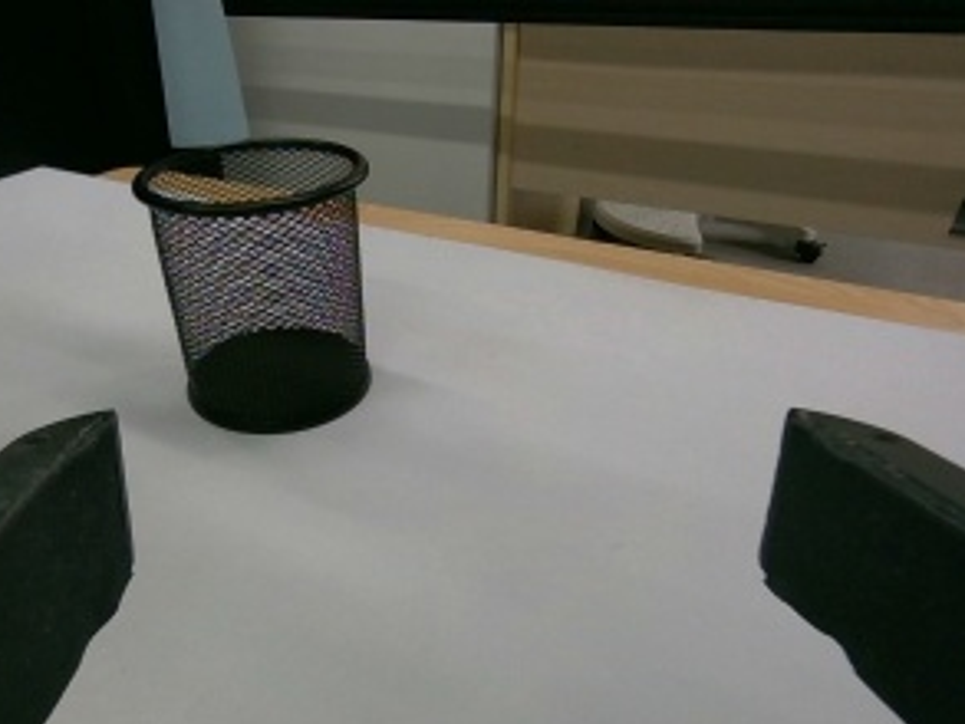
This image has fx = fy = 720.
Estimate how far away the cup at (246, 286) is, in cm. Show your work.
Actual size ~ 7.6 cm
Edge pixels: (167, 288), (362, 285)
Size in the image = sqrt((362 - 167)**2 + (288 - 285)**2) = 195 px
Depth = focal length * actual size / size in the image = 720 * 7.6 / 195 = 28.1 cm
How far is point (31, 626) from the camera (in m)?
0.07
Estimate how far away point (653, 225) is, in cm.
188.5
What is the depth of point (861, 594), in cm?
8.0
